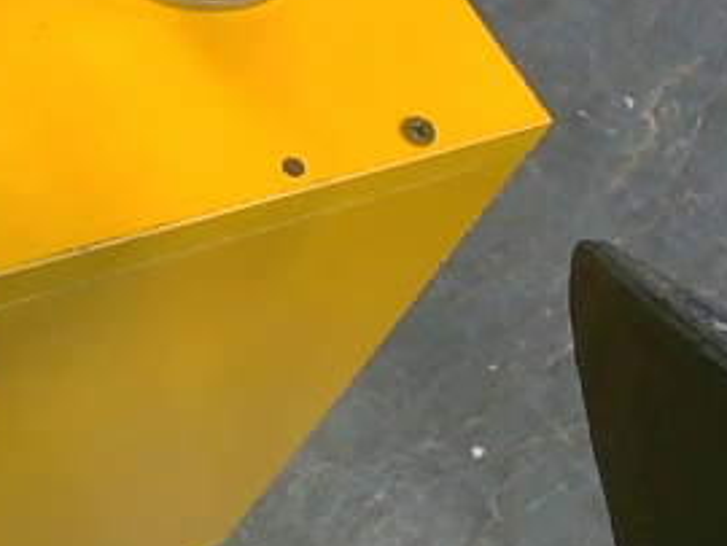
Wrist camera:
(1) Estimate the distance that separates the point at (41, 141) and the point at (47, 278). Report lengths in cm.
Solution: 2.7cm
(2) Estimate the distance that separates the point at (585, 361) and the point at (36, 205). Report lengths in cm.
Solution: 10.5cm
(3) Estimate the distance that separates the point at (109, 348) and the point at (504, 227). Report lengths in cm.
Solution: 47.9cm
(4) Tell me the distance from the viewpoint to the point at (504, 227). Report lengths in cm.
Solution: 69.1cm
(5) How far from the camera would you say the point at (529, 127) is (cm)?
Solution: 24.6cm
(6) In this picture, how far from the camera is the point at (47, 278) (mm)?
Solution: 193mm
